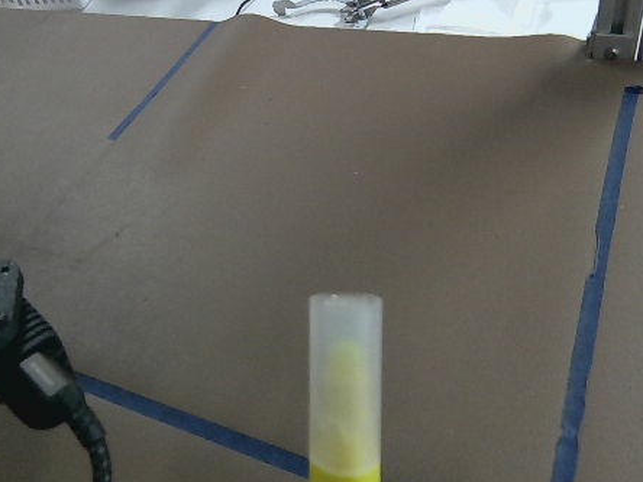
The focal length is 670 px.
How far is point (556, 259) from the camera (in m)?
0.402
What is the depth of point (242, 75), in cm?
61.8
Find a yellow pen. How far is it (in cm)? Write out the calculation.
Position in the image: (343, 319)
Edge pixels: (310, 418), (380, 418)
Span in the image = 380 - 310 = 70 px
Real span ≈ 1.5 cm
Depth = focal length × real span / span in the image = 670 × 1.5 / 70 = 14.4 cm
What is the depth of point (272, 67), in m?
0.618
